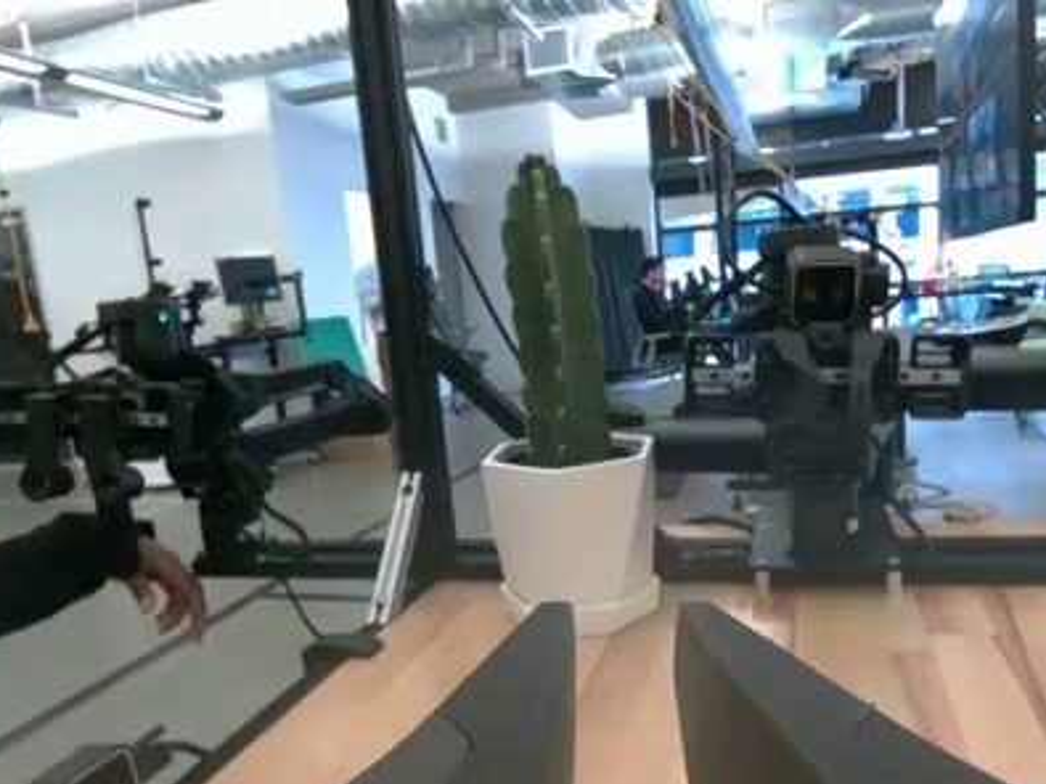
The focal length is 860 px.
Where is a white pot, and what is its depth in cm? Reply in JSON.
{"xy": [575, 512], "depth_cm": 64.2}
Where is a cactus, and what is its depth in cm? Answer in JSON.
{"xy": [546, 274], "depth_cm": 63.8}
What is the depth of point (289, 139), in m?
5.277
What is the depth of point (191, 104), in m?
5.187
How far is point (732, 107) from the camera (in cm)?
515.2
